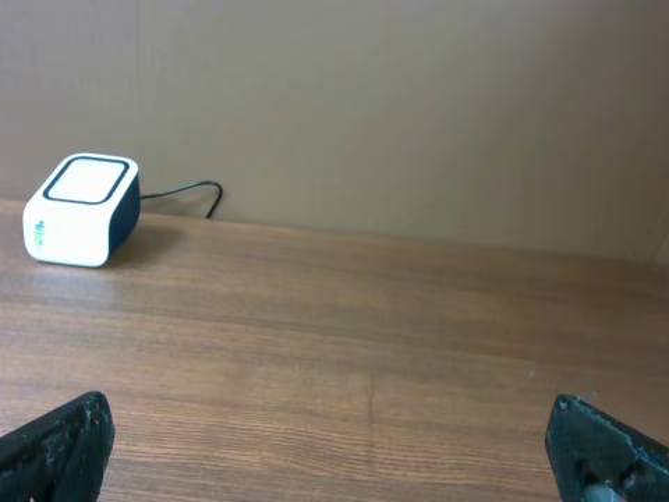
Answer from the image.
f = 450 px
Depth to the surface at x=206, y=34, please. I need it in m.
~0.532 metres
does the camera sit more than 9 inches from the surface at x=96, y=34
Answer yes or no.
yes
